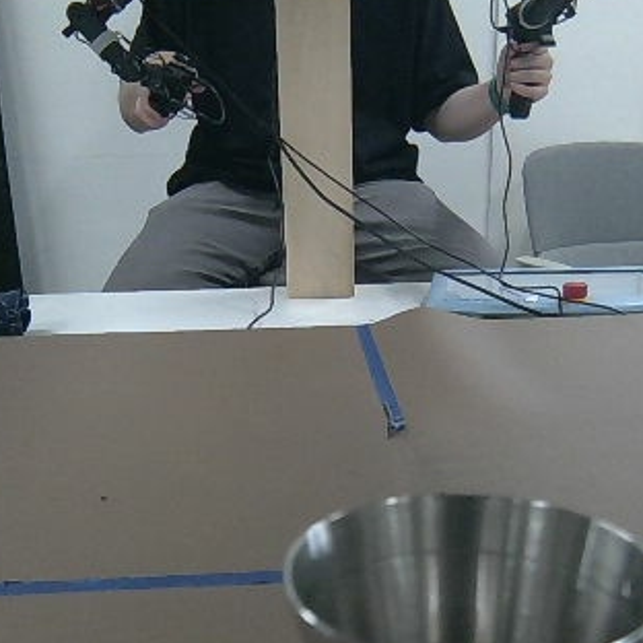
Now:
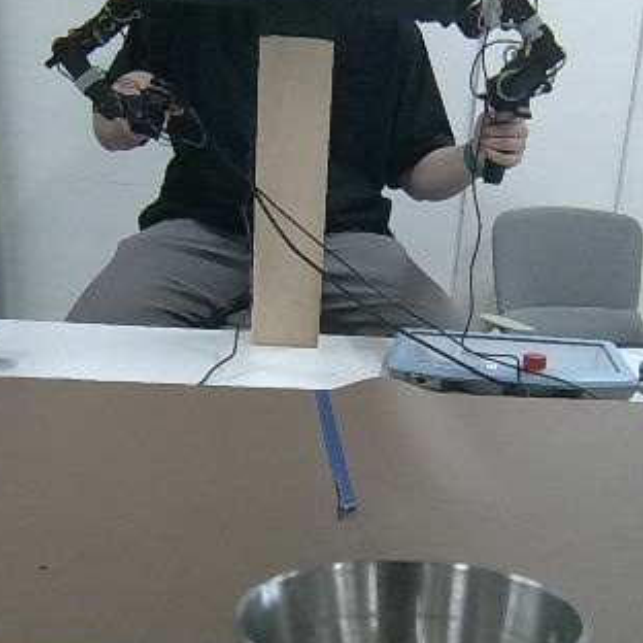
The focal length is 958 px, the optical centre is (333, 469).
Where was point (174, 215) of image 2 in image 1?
[201, 178]
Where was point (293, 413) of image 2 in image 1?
[335, 347]
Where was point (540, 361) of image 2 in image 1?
[581, 290]
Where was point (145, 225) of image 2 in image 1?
[173, 191]
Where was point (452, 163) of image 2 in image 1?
[477, 102]
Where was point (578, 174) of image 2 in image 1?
[607, 105]
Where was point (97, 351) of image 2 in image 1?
[137, 316]
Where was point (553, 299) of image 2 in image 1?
[589, 236]
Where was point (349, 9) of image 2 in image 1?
out of view
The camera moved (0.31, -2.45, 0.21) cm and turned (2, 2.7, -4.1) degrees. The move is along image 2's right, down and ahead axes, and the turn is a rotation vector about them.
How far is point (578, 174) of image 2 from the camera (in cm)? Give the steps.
Same point in image 1: (607, 105)
Lens distortion: small
Corrected for the turn = (607, 105) rotated by (-2, -2.7, 4.1) degrees = (579, 165)
Parallax in y = 165 − 174 = -9 px, too small to triangulate
Depth ≈ 257.2 cm
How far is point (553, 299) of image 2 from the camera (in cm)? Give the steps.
Same point in image 1: (589, 236)
Lens distortion: small
Corrected for the turn = (589, 236) rotated by (-2, -2.7, 4.1) degrees = (554, 290)
Parallax in y = 290 − 299 = -9 px, too small to triangulate
Depth ≈ 245.0 cm
